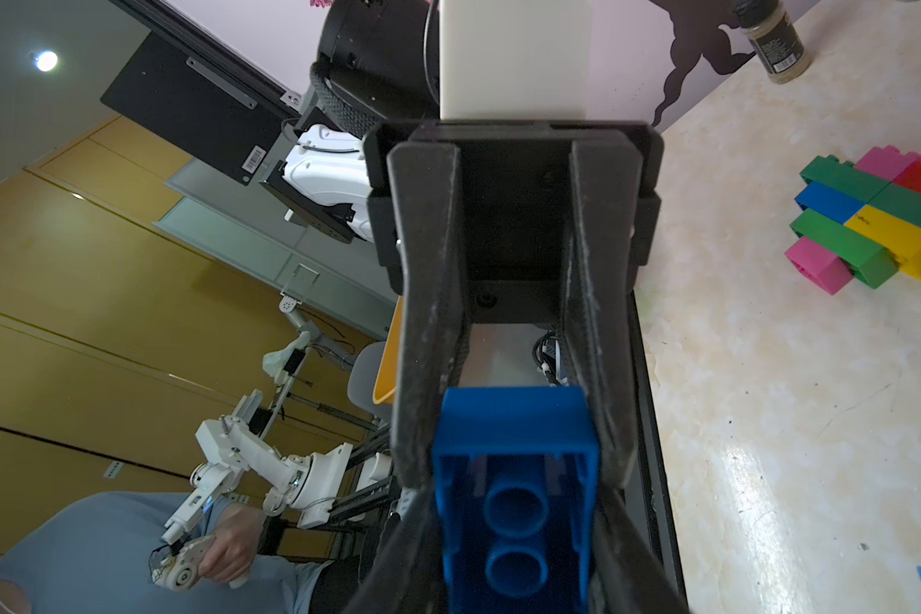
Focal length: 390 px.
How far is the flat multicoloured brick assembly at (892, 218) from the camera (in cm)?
28.9
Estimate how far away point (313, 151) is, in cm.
37.8
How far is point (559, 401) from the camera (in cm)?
9.0
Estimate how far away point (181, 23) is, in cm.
59.9
